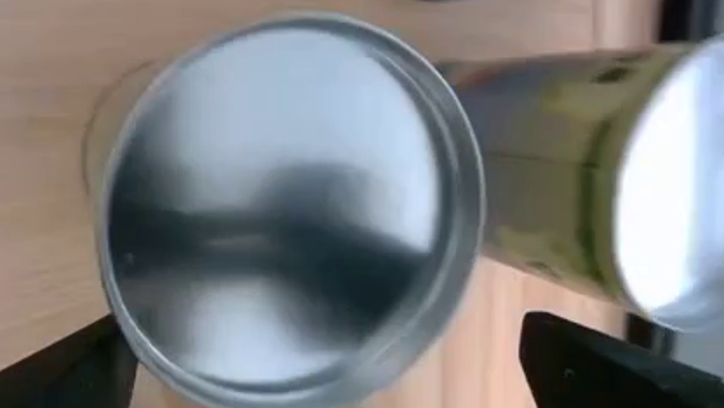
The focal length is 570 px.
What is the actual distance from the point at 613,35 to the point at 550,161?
186 millimetres

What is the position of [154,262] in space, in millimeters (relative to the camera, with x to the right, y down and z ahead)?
(-35, 10, 90)

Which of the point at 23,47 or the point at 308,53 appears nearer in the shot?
the point at 308,53

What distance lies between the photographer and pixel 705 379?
0.265 ft

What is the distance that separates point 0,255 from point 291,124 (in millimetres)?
120

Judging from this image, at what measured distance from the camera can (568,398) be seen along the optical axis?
0.10m

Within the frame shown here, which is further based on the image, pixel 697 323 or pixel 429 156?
pixel 697 323

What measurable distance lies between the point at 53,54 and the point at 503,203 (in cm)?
13.8

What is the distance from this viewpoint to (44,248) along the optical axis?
16.4 centimetres

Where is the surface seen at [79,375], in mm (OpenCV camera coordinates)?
(-41, 25, 75)

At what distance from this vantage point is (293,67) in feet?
0.31

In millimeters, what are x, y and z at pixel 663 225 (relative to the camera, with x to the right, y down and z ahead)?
(70, 5, 142)

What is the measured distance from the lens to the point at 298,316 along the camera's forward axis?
104 mm

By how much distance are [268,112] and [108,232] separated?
33mm

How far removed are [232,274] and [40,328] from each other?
0.11 m

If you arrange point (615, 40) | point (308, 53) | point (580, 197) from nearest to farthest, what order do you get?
1. point (308, 53)
2. point (580, 197)
3. point (615, 40)

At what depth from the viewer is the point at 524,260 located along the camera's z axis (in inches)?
6.65

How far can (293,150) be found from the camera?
0.318 feet

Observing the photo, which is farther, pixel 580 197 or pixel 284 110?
pixel 580 197

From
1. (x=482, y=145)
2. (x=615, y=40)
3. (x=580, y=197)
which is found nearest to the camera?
(x=580, y=197)

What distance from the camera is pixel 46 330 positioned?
6.58 inches

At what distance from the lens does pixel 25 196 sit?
0.16 m
